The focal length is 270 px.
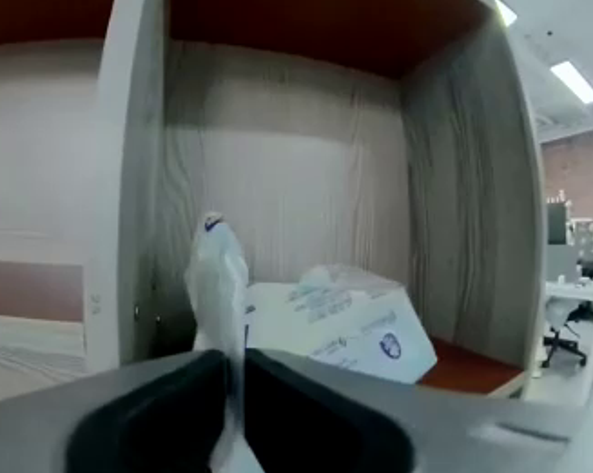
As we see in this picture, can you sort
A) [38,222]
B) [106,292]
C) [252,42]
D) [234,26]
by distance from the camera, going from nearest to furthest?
[106,292] → [38,222] → [234,26] → [252,42]

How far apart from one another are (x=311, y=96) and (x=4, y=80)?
282mm

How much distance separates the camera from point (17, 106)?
0.137 m

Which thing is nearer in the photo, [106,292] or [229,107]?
[106,292]

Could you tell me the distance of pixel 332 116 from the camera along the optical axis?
24.9 cm

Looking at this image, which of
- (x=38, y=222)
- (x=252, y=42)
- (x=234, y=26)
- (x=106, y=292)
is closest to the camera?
(x=106, y=292)

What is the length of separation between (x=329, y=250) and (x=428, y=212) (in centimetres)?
10.6

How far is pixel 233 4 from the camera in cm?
16.1

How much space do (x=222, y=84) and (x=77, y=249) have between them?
0.597 ft

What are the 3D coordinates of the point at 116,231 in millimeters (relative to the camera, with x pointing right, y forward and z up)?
(-52, 69, 1)

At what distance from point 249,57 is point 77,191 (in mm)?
189

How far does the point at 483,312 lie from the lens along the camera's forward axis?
0.680 feet

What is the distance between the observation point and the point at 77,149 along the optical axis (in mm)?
163

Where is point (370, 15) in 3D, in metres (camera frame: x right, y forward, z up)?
(0.067, 0.182, 0.171)

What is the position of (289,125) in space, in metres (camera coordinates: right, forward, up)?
(-0.004, 0.232, 0.097)

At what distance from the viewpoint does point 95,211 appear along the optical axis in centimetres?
6.6

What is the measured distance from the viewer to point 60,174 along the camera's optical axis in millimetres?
158

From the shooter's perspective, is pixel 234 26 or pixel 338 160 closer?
pixel 234 26

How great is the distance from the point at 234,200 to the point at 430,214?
0.184 metres

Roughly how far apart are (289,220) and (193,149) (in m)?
0.099

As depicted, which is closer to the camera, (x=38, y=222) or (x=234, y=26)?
(x=38, y=222)

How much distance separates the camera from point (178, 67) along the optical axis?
191 mm

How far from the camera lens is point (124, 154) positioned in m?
0.071
